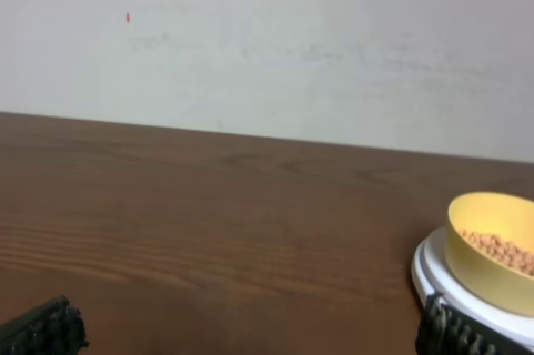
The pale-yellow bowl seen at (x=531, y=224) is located 13 inches from the end effector's fingertips.
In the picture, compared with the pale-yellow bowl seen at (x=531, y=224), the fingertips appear lower.
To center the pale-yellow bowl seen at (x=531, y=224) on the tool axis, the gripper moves 10 inches to the right and 4 inches down.
